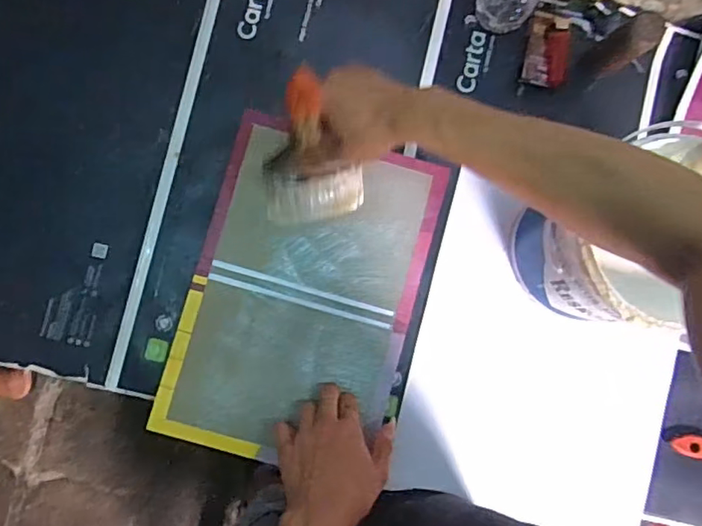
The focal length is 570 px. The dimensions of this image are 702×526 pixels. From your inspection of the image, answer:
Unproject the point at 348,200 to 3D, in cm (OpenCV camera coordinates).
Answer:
(-0.4, -6.8, 61.3)

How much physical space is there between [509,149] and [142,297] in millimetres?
460

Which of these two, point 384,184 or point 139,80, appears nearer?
point 384,184

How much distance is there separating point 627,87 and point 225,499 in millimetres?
1247

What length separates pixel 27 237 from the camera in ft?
2.171

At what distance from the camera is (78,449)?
4.676 ft

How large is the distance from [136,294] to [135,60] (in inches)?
11.63

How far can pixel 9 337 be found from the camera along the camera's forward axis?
0.649 meters

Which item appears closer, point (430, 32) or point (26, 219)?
point (26, 219)

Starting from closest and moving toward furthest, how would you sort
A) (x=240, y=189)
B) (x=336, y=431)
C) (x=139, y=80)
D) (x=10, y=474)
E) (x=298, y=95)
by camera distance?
(x=298, y=95) → (x=336, y=431) → (x=240, y=189) → (x=139, y=80) → (x=10, y=474)

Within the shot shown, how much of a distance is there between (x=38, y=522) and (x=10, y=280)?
106.1 centimetres

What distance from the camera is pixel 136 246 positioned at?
26.59 inches

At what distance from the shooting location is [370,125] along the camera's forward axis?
1.536 ft

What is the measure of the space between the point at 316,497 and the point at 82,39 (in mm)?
613

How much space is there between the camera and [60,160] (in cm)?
67.8

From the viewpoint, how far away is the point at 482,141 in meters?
0.431

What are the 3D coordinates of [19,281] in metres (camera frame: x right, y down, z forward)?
(-0.398, 0.023, 0.655)

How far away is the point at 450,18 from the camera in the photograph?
0.731 meters

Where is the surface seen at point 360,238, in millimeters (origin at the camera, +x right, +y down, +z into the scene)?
(10, -27, 616)

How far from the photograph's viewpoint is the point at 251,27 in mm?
713

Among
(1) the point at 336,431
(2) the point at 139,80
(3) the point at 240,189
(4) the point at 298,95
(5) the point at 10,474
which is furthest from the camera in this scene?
(5) the point at 10,474

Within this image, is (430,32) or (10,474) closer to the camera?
(430,32)

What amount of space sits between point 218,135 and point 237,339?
0.871 ft
